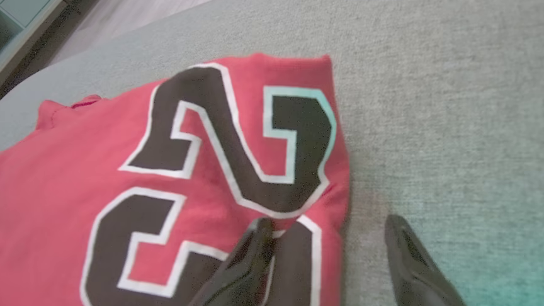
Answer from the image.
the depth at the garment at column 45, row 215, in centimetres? 13.8
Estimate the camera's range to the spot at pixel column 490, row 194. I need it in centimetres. 8.4
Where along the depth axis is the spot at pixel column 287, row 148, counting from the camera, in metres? 0.100
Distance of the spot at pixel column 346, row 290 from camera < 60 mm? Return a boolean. False
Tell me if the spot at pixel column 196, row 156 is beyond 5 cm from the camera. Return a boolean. True
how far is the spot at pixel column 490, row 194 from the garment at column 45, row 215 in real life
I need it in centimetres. 16.7
